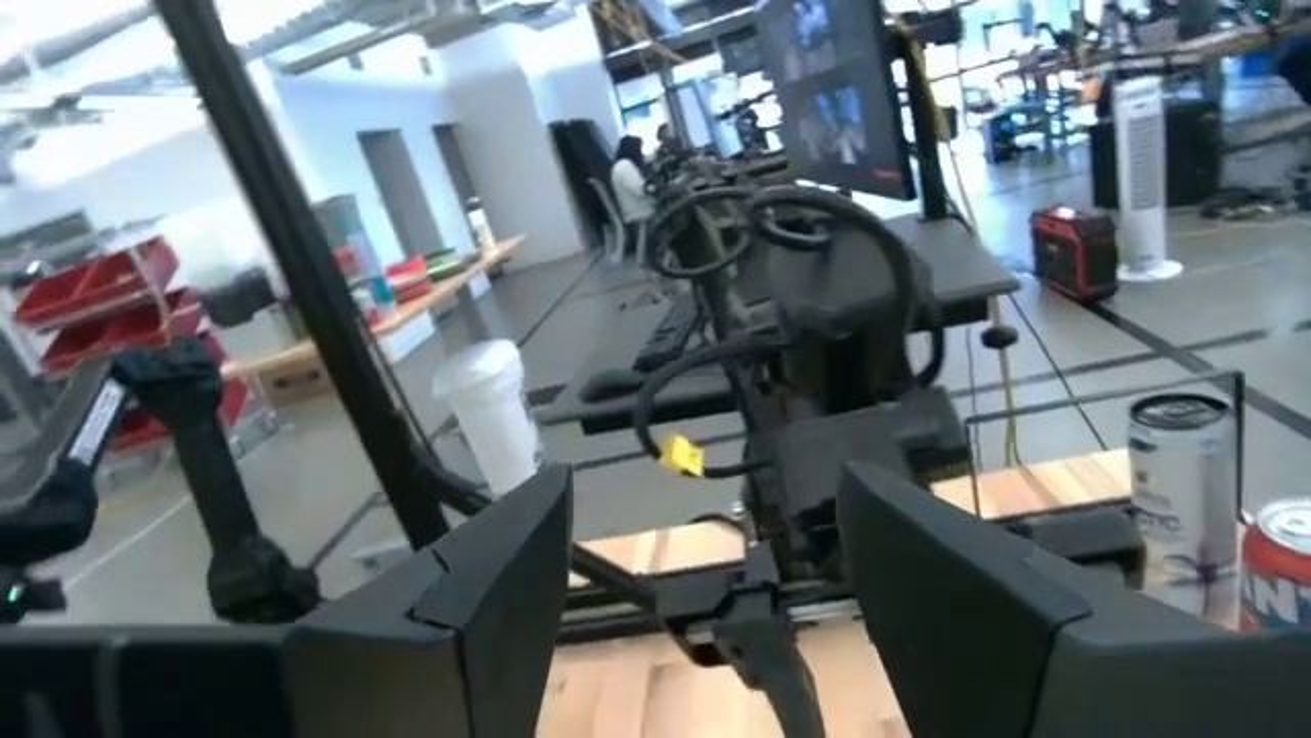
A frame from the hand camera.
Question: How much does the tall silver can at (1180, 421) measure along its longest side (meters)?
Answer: It's about 0.131 meters long.

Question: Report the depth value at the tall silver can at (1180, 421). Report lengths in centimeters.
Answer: Depth: 43.5 centimeters.

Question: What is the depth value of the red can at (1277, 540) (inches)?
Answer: It's roughly 14.6 inches from the lens.

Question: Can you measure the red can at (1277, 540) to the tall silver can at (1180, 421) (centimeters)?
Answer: About 9.0 centimeters, straight-line.

